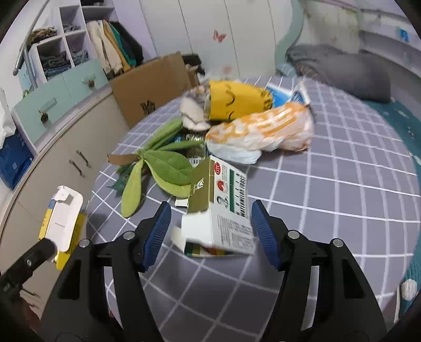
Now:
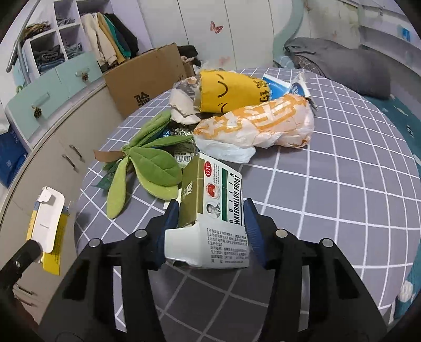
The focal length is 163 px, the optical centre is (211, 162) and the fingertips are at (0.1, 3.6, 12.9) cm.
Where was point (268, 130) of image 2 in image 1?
[272, 135]
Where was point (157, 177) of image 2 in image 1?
[172, 177]
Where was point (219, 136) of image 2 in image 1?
[228, 140]
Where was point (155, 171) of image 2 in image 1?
[170, 171]
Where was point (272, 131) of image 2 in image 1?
[276, 136]
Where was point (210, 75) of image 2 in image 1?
[218, 86]
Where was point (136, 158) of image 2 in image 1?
[152, 160]
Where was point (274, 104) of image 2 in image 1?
[277, 111]
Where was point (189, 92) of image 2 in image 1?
[198, 101]
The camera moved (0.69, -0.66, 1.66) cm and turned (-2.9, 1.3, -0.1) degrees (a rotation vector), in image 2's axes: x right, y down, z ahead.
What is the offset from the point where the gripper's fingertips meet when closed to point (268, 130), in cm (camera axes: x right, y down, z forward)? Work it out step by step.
In image 1: (272, 135)
Lens distortion: small
With the camera's turn undone = (272, 135) rotated by (2.9, -1.3, 0.1) degrees = (268, 127)
Shift in y = 127 - 130 = -3 px, too small to triangulate
Depth ≈ 14.2 cm
Right of the camera ≈ 5.3 cm
Down from the camera ≈ -3.0 cm
Offset = (right, down, depth) - fingertips = (5.3, -3.0, 14.2) - (0.1, 3.6, 12.9) = (5.2, -6.6, 1.3) cm
Is that point where the fingertips would close? no
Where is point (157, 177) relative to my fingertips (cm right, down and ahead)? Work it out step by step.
In image 1: (172, 177)
Lens distortion: too large to triangulate
Depth ≈ 14.4 cm
Right of the camera ≈ -5.0 cm
Down from the camera ≈ 1.4 cm
Offset = (right, down, depth) - fingertips = (-5.0, 1.4, 14.4) - (0.1, 3.6, 12.9) = (-5.1, -2.2, 1.5) cm
Is that point where the fingertips would close? no
